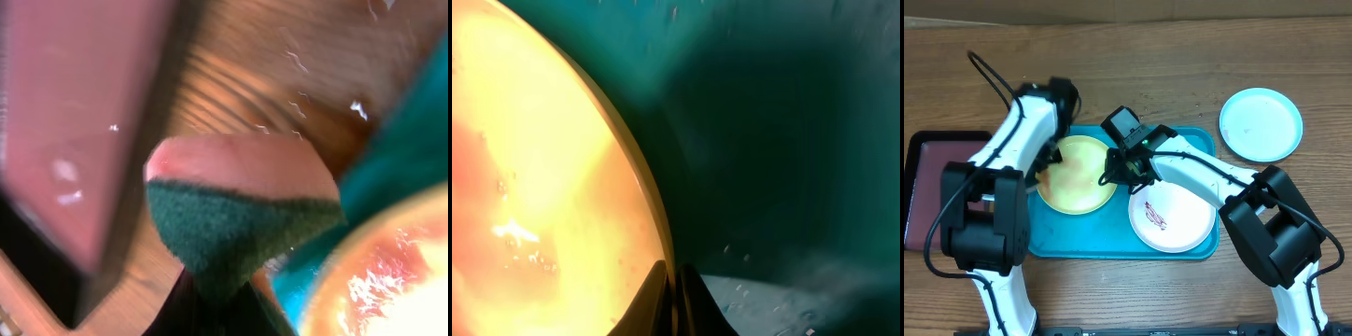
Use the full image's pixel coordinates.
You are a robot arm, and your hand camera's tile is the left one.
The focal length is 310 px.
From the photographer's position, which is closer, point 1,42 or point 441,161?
point 441,161

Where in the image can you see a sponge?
(238, 203)

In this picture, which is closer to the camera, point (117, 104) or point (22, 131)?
point (117, 104)

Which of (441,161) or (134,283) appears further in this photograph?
(134,283)

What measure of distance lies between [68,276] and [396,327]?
0.766ft

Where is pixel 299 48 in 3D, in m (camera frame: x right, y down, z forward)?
(0.031, -0.049, 0.128)

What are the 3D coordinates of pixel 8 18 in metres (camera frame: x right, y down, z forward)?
(-0.159, -0.110, 0.221)

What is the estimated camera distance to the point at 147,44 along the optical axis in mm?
163

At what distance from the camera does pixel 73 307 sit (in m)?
0.231

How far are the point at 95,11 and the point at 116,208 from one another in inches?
4.91

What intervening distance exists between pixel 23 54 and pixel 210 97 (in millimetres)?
164

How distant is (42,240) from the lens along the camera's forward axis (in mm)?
266

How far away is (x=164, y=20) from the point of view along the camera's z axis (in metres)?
0.154

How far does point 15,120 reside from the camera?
25.2 cm

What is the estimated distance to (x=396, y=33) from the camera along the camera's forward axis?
11.1cm

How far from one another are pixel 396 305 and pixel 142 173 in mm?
148

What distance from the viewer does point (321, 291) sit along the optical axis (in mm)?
148

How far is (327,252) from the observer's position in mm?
141
